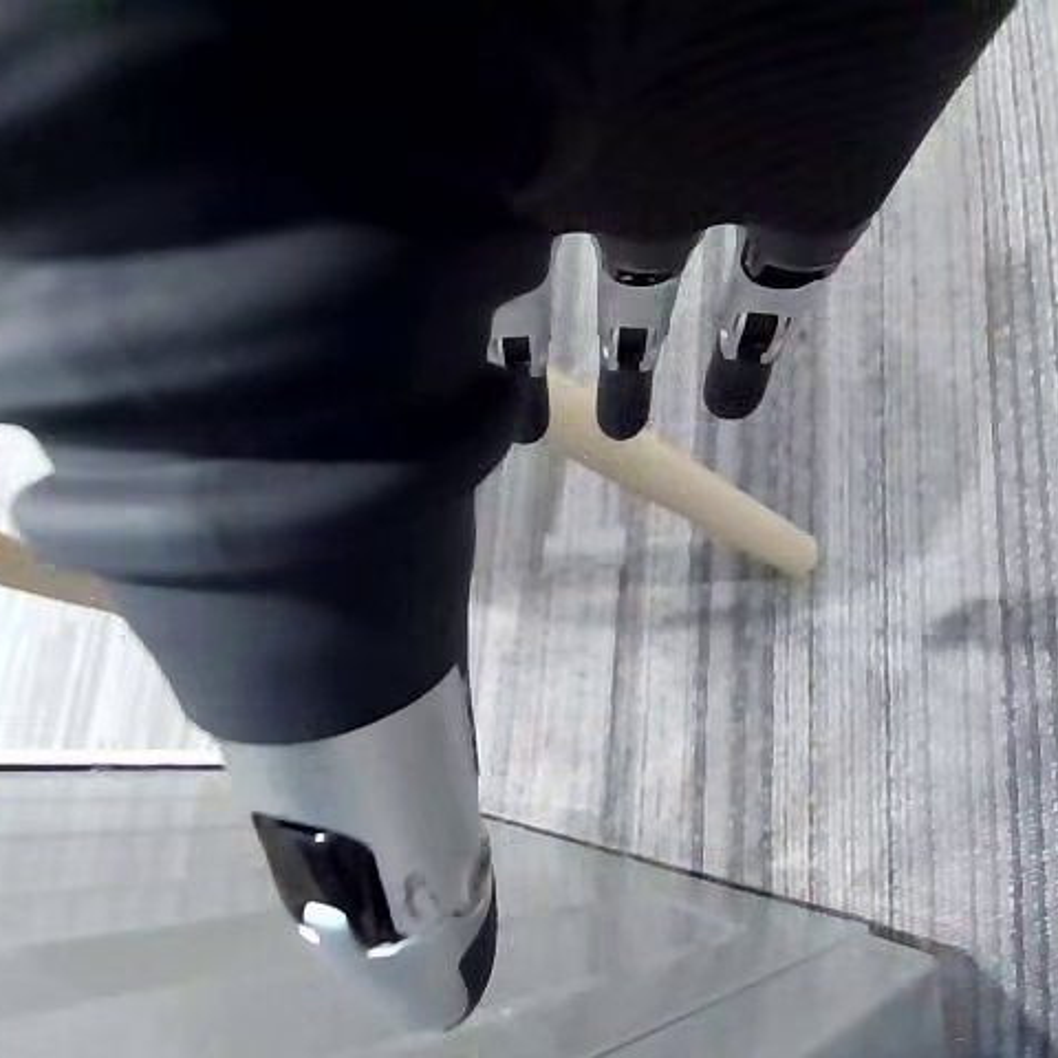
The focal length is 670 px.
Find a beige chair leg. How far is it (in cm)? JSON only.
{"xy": [644, 463], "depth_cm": 27.1}
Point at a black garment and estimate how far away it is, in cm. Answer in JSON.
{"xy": [223, 236], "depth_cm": 3.9}
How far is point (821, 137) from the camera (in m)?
0.069
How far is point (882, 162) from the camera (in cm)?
7.7
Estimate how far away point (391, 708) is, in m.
0.054
